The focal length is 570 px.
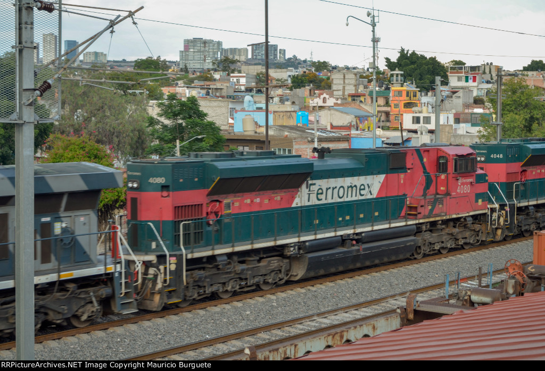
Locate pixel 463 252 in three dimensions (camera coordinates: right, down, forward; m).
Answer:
(6.72, 2.35, 20.03)

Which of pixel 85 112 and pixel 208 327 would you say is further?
pixel 85 112

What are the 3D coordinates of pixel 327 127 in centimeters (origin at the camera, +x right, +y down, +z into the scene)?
(538, -569, 5550)

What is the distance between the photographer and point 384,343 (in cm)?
580

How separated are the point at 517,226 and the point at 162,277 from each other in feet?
53.0

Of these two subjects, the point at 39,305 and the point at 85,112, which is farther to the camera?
the point at 85,112

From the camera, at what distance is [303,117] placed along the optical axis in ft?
175

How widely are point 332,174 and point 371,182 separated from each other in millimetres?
1729

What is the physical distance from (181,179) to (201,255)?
70.8 inches

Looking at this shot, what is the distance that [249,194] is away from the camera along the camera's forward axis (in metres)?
14.2

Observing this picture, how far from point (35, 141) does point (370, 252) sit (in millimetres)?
21465

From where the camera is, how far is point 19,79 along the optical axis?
6.16 metres

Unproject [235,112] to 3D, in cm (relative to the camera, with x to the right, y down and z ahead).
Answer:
(-352, -691, 5406)

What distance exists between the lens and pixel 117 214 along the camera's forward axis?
76.4 feet

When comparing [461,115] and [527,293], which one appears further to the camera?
[461,115]

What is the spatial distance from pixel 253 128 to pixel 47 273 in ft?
114

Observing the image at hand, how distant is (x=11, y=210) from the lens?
10398 mm

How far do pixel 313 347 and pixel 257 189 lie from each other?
6.97m

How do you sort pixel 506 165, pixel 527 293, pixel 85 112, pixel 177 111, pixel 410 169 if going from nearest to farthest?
pixel 527 293
pixel 410 169
pixel 506 165
pixel 177 111
pixel 85 112

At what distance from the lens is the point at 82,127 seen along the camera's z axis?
124ft

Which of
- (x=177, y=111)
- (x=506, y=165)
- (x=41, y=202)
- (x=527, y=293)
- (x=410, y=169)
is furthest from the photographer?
(x=177, y=111)

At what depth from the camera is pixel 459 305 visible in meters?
9.14

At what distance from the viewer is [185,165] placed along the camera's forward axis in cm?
1295
